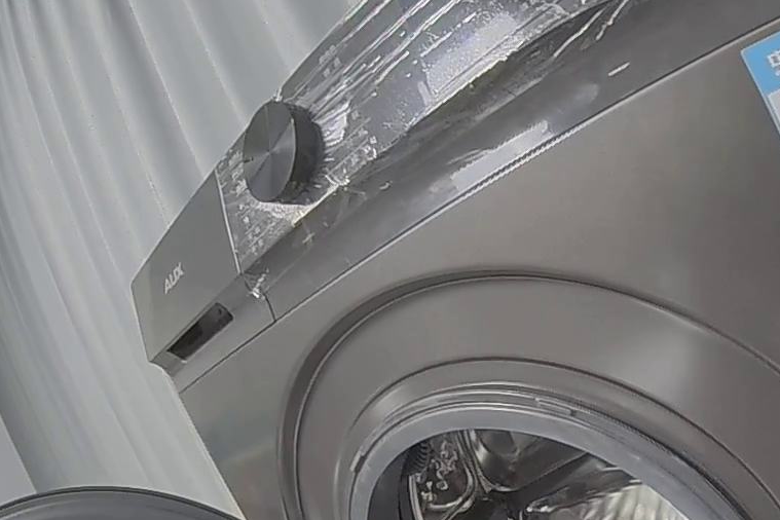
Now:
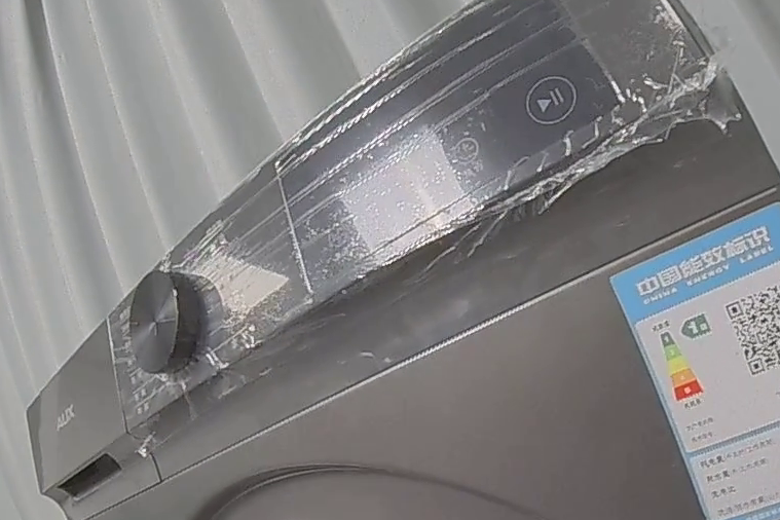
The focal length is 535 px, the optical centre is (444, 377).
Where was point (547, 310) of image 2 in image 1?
[678, 88]
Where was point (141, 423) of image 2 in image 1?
[254, 263]
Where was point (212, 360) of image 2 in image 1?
[330, 180]
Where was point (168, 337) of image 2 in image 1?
[284, 165]
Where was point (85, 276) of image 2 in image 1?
[166, 171]
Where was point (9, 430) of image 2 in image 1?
[100, 330]
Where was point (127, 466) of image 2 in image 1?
[240, 312]
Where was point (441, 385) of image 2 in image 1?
[570, 174]
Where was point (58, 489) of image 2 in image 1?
[166, 354]
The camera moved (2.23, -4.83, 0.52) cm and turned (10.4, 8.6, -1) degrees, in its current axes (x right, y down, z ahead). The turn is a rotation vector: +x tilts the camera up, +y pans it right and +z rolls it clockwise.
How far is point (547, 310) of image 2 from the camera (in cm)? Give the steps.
Match in image 1: (678, 88)
Lens distortion: too large to triangulate
Depth ≈ 20.1 cm
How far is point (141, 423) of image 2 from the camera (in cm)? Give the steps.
Match in image 1: (254, 263)
Lens distortion: too large to triangulate
Depth ≈ 31.7 cm
